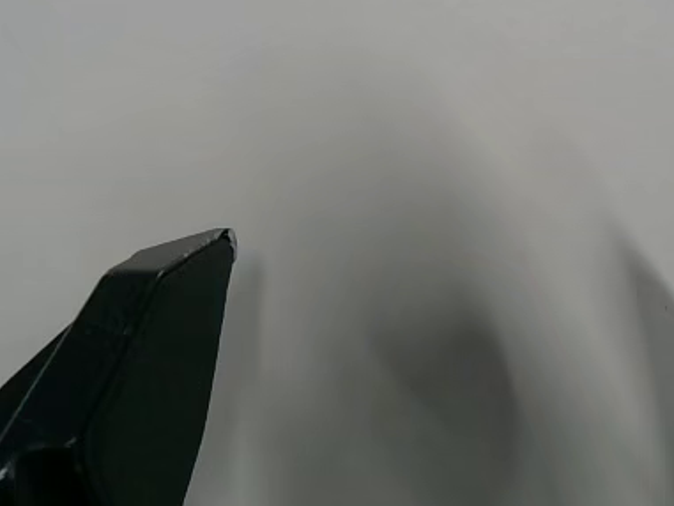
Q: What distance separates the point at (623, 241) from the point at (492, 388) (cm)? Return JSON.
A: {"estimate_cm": 3.8}
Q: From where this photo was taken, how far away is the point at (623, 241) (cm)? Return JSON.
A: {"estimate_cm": 12.3}
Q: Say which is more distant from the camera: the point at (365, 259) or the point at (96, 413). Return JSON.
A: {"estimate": "point at (365, 259)"}
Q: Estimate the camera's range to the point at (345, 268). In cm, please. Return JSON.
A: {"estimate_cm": 12.3}
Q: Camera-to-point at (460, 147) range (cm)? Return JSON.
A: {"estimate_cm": 13.4}
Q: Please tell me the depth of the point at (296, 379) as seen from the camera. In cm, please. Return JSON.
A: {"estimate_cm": 11.4}
